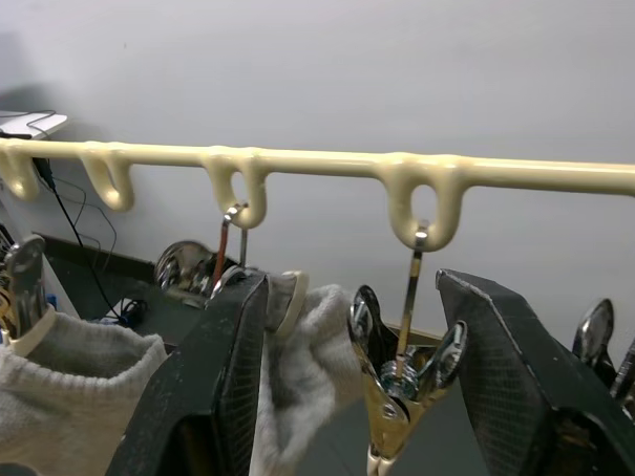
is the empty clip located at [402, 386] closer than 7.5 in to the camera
yes
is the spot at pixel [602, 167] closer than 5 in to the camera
yes
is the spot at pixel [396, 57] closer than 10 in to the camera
no
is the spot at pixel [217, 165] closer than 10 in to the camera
yes
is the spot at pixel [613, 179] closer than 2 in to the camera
no
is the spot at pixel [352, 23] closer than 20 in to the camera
no
